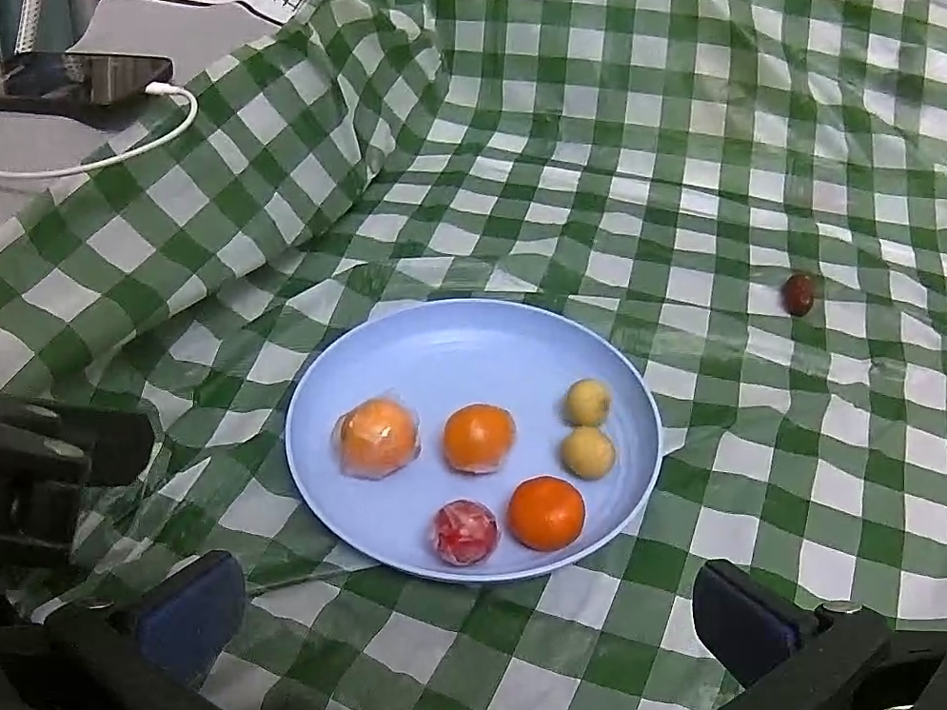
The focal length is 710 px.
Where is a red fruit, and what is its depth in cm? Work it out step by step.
Position in the image: (467, 532)
Endpoints: (432, 532), (500, 532)
Size in pixels = 500 − 432 = 68 px
Actual size ≈ 3.1 cm
Depth = focal length × actual size / size in pixels = 710 × 3.1 / 68 = 32.4 cm
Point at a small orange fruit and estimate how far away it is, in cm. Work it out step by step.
Position in the image: (547, 511)
Endpoints: (507, 513), (584, 513)
Size in pixels = 584 − 507 = 77 px
Actual size ≈ 3.7 cm
Depth = focal length × actual size / size in pixels = 710 × 3.7 / 77 = 34.1 cm
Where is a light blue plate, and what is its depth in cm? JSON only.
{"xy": [441, 356], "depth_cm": 43.4}
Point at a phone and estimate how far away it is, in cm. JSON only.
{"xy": [76, 86], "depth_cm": 37.9}
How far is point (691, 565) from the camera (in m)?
0.339
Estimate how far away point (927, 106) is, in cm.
54.9
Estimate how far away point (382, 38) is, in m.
0.581
